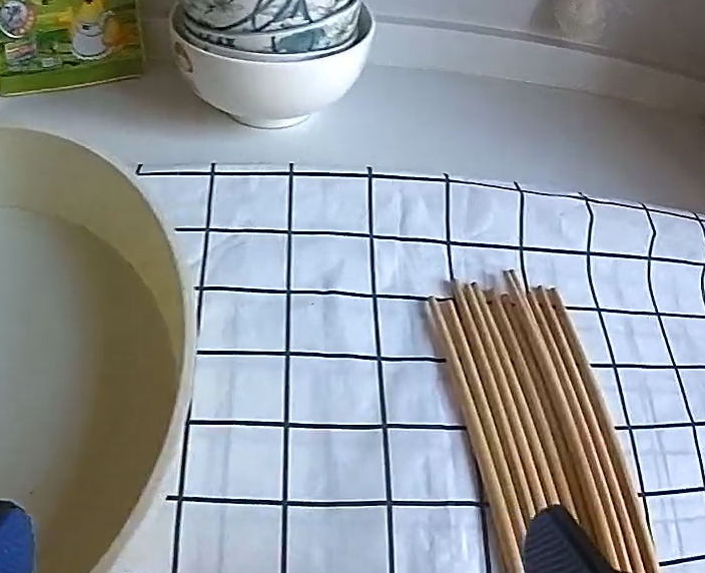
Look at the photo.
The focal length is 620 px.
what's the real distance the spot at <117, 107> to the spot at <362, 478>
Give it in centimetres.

Looks like 32.6 cm.

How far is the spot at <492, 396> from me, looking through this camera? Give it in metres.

Roughly 0.308 m from the viewpoint.

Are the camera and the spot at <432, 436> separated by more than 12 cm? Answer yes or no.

Yes.

